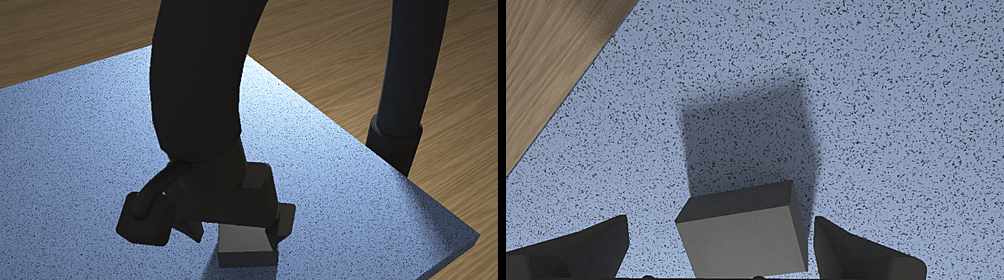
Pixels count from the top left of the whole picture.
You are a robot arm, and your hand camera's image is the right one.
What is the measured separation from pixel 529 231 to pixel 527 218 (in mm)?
12

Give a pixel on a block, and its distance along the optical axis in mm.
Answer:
(745, 233), 226 mm

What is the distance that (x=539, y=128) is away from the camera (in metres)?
1.055

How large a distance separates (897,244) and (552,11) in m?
1.012

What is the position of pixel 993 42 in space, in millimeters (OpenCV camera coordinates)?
(134, -55, 200)

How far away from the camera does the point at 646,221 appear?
276mm

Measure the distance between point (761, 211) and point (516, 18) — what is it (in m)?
1.040

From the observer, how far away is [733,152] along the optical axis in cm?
24.6

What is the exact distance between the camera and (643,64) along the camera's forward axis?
23.4 centimetres

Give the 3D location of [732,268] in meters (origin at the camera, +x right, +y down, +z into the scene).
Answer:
(-0.015, 0.085, 0.237)

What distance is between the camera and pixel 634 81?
0.784 ft

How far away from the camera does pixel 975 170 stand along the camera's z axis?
0.226 meters

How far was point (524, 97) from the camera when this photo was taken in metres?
1.027

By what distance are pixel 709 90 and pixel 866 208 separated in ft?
0.441

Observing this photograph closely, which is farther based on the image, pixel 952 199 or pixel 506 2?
pixel 506 2

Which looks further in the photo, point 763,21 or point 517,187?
point 517,187

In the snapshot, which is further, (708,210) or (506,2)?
(506,2)

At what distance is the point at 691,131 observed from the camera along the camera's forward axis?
24.5cm
